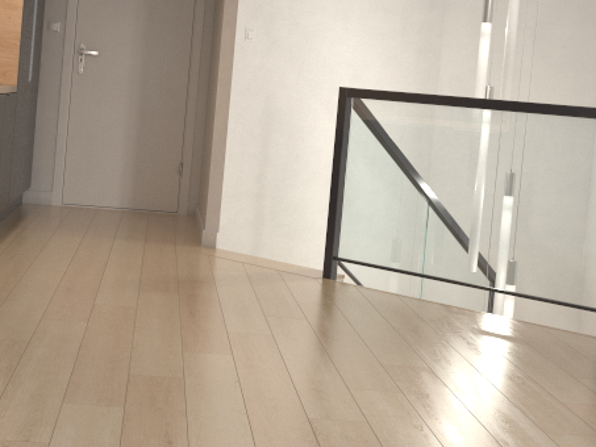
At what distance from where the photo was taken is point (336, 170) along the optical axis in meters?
6.06

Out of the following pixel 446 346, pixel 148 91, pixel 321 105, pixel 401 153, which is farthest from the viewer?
pixel 148 91

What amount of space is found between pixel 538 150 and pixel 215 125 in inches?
85.7

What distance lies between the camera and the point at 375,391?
154 inches

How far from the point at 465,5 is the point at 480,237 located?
334cm

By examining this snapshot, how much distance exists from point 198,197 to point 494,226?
3.32 metres

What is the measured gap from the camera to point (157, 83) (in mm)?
8277

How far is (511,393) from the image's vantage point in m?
4.04

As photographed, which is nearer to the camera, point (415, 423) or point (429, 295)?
point (415, 423)

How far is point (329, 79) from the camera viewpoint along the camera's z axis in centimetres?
748

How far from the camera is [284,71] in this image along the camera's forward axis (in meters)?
7.11

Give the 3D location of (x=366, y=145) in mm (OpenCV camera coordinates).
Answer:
(349, -402, 5968)

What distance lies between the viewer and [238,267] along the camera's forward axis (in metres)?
6.23

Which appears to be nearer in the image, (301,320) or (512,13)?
(301,320)

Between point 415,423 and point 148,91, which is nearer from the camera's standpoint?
point 415,423

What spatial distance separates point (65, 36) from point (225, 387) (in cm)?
496

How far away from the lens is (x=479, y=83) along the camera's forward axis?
22.1 ft

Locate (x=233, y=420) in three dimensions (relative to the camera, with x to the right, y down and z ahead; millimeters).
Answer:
(-187, 564, 3414)

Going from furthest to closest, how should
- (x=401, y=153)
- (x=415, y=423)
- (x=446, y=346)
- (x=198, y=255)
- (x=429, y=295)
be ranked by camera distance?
(x=429, y=295) → (x=198, y=255) → (x=401, y=153) → (x=446, y=346) → (x=415, y=423)

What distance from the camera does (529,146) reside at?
17.7 feet

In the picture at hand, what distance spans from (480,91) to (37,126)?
326 centimetres

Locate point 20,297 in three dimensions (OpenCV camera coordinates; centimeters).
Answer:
(-116, 31, 488)

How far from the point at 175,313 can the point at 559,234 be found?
1782mm
